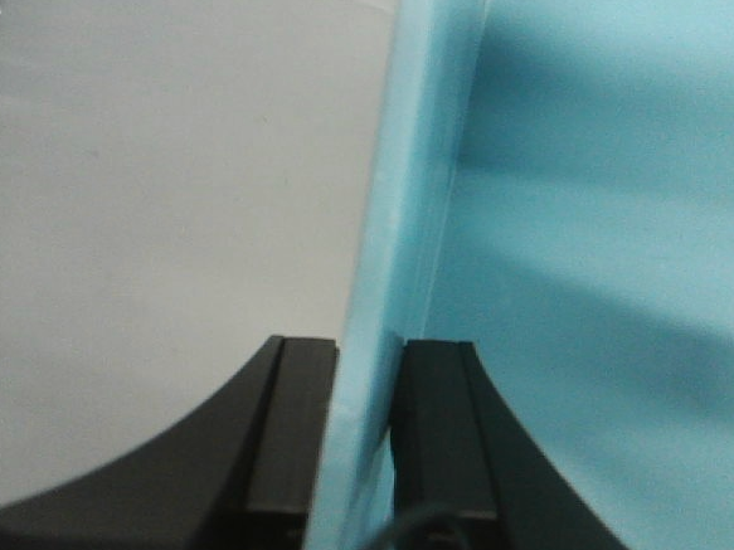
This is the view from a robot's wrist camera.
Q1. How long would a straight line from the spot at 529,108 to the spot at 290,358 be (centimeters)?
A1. 11.9 cm

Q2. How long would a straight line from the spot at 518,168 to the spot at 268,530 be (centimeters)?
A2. 13.8 cm

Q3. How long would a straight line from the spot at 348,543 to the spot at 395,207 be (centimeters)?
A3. 4.8 cm

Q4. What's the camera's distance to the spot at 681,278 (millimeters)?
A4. 179 mm

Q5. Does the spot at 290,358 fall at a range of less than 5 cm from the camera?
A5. nope

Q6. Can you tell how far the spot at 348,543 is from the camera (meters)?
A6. 0.084 m

